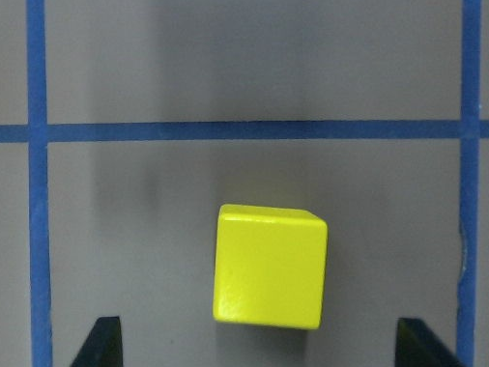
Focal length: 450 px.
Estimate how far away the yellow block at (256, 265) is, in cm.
20.4
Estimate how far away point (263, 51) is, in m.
0.248
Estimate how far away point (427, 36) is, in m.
0.244
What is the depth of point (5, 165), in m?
0.256
